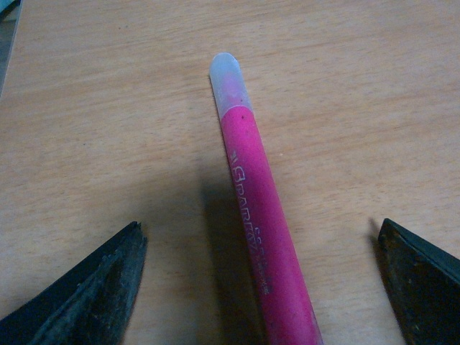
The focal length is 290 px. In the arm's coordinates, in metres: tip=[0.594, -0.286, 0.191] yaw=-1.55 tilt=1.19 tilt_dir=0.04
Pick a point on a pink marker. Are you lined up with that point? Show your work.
Pink marker: at (291, 325)
Where the gripper would land, going straight down: (254, 236)
Gap right in the picture ≈ 0.009 m
Gap up in the picture ≈ -0.029 m
Picture right, in the arm's axes = (cos(yaw), sin(yaw)) = (cos(-1.55), sin(-1.55)) = (0.021, -1.000)
Picture up, in the arm's axes = (-sin(yaw), cos(yaw)) = (1.000, 0.021)
Move = gap right × picture right + gap up × picture up = 0.009 × (0.021, -1.000) + (-0.029) × (1.000, 0.021) = (-0.029, -0.010) m
Goal = tip + move = (0.594, -0.286) + (-0.029, -0.010) = (0.565, -0.296) m
Distance to move = √((-0.029)² + (-0.010)²) = 0.031 m
Lined up (within 0.02 m)? 0.031 ≥ 0.02, so no
